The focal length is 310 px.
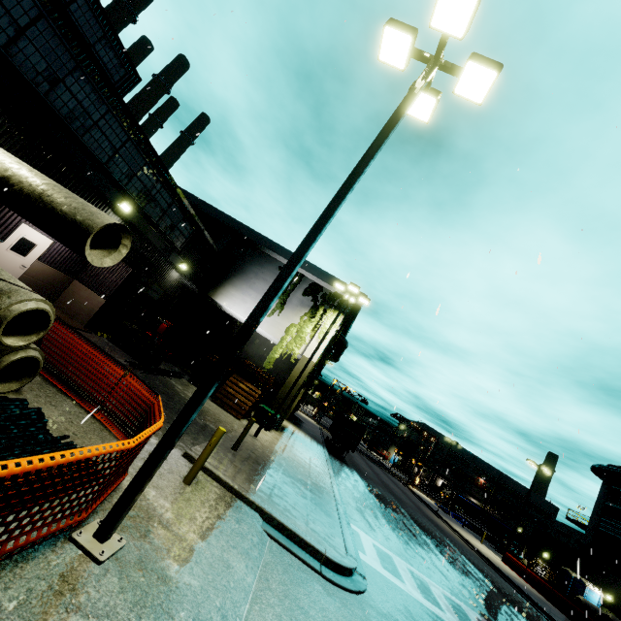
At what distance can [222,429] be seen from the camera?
23.5 ft

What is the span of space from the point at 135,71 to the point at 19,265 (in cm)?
948

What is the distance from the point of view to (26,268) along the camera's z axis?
12.8 m

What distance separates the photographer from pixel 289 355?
82.3 feet

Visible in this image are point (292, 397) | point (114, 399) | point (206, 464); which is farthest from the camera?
point (292, 397)

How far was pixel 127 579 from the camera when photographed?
12.5 feet

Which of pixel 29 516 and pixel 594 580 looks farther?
pixel 594 580

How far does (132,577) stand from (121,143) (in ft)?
42.9

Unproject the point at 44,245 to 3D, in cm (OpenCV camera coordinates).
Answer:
(-1106, -272, 1290)

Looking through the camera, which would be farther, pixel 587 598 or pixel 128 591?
pixel 587 598

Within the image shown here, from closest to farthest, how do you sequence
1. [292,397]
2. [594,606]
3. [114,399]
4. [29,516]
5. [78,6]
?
1. [29,516]
2. [114,399]
3. [78,6]
4. [292,397]
5. [594,606]

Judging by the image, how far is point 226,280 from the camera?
22641 millimetres

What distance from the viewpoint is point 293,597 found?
18.7 ft

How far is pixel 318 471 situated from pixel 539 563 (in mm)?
39699

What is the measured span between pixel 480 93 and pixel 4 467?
393 inches

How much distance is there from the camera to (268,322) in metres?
21.8

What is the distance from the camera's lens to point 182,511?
5.82m

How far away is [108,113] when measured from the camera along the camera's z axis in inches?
414

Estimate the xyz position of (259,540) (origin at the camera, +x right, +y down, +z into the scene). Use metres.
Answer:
(-1.10, 4.96, 6.68)

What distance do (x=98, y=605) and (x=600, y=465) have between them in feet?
158

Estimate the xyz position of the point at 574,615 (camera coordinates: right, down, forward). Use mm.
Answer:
(18295, 21115, 21484)

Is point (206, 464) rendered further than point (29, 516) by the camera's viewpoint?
Yes

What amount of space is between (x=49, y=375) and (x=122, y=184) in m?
8.38
